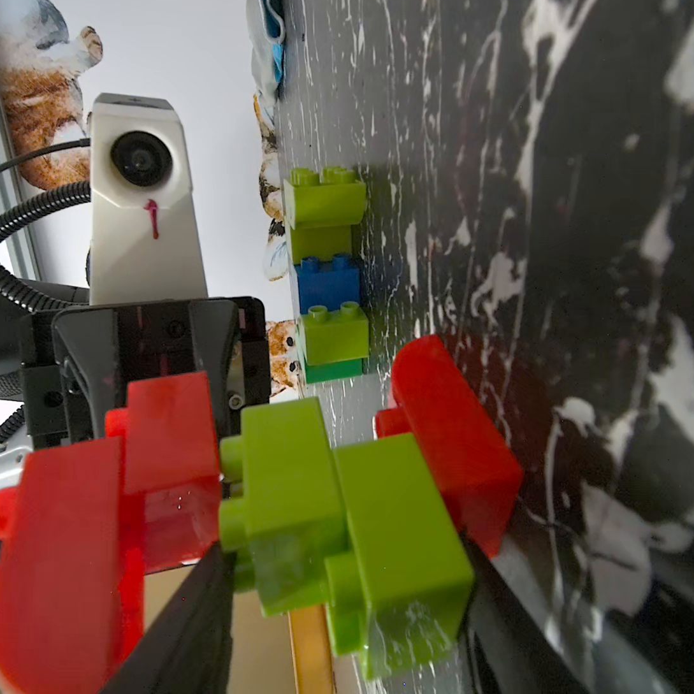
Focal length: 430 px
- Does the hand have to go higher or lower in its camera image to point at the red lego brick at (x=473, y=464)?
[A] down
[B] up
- B
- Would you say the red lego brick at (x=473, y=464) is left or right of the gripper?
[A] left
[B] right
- B
